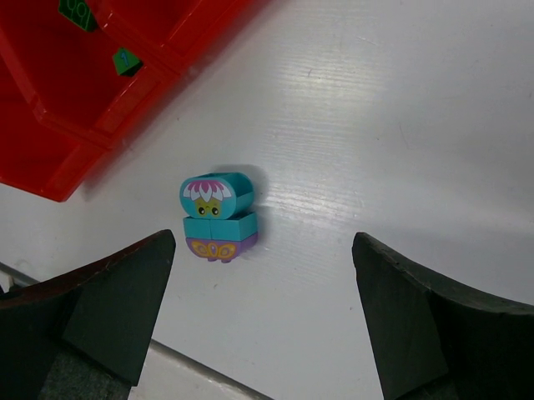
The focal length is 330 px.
Q: If one sentence says the green lego at <128, 64> is not left of centre and another says the green lego at <128, 64> is not right of centre, which sentence is correct, the second or the first?
A: the second
Q: Suppose the wrist-camera picture is spun 180 degrees. Of the green lego at <128, 64> or the teal brick at <234, 229>, which ends up closer to the image's bottom?
A: the green lego
Q: If the teal brick at <234, 229> were moved halfway toward the green lego at <128, 64>, would it then be left of the green lego at <128, 64> in the camera's view?
A: no
Q: If the photo is revealed on screen with a downward wipe, which of the teal brick at <234, 229> or the green lego at <128, 64> shows up first?
A: the green lego
